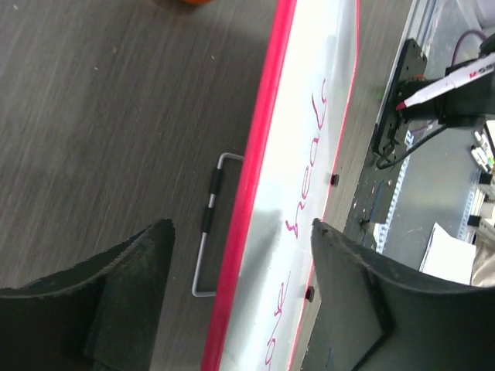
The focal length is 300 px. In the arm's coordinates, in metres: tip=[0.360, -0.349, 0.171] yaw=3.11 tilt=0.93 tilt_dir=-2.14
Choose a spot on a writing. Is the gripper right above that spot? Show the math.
Writing: pixel (292, 227)
Going straight down, the gripper lands at: (241, 224)
Offset right in the picture ~ 0.048 m
Offset up in the picture ~ -0.012 m
Picture right, in the arm's axes = (cos(yaw), sin(yaw)) = (cos(3.11), sin(3.11)) = (-1.000, 0.032)
Picture up, in the arm's axes = (-sin(yaw), cos(yaw)) = (-0.032, -1.000)
Move = offset right * picture right + offset up * picture up = 0.048 * (-1.000, 0.032) + (-0.012) * (-0.032, -1.000) = (-0.048, 0.014) m
Goal = tip + move = (0.360, -0.349) + (-0.048, 0.014) = (0.312, -0.335) m
Length of the move = sqrt((-0.048)**2 + 0.014**2) = 0.050 m
Lined up (within 0.02 m)? 0.050 >= 0.02, so no
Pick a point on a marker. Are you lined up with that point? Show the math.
Marker: pixel (483, 66)
Going straight down, the gripper lands at: (241, 224)
Offset right in the picture ~ 0.148 m
Offset up in the picture ~ 0.088 m
Picture right, in the arm's axes = (cos(yaw), sin(yaw)) = (cos(3.11), sin(3.11)) = (-1.000, 0.032)
Picture up, in the arm's axes = (-sin(yaw), cos(yaw)) = (-0.032, -1.000)
Move = offset right * picture right + offset up * picture up = 0.148 * (-1.000, 0.032) + 0.088 * (-0.032, -1.000) = (-0.151, -0.083) m
Goal = tip + move = (0.360, -0.349) + (-0.151, -0.083) = (0.209, -0.432) m
Length of the move = sqrt((-0.151)**2 + (-0.083)**2) = 0.172 m
Lined up (within 0.02 m)? 0.172 >= 0.02, so no
